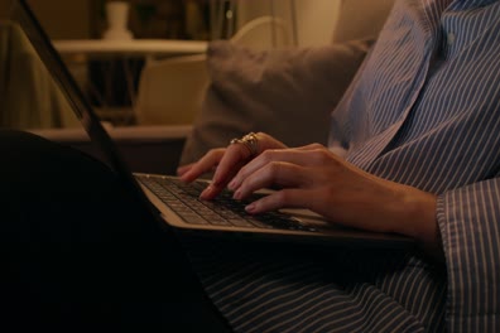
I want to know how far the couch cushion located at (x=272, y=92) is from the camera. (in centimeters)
181 cm

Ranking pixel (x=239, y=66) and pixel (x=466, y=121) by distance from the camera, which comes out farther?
pixel (x=239, y=66)

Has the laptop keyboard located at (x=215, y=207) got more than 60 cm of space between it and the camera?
yes

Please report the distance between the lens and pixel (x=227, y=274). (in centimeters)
111 cm

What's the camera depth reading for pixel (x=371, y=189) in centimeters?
115 cm

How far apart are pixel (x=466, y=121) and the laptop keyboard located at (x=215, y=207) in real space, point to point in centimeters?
28 cm

